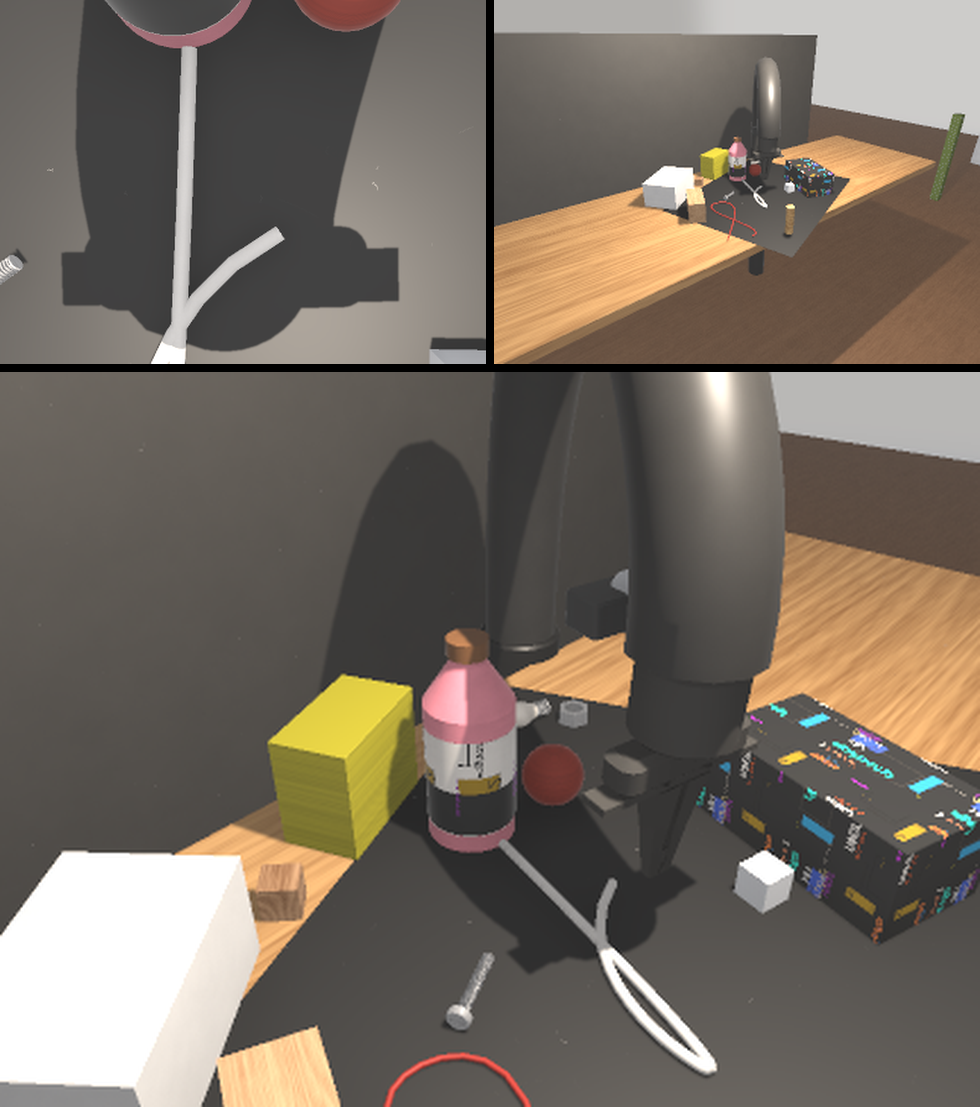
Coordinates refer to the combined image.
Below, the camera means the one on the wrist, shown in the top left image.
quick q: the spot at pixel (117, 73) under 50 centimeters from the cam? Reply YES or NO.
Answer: YES
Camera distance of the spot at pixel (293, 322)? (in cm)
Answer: Its depth is about 19 centimeters.
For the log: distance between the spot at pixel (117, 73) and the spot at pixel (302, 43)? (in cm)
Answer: It comes to 8 centimeters.
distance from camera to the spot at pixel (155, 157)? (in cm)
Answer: Depth: 20 centimeters.
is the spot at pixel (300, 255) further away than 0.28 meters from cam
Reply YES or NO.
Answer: NO
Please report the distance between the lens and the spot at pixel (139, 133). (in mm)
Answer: I'd estimate 204 millimeters.
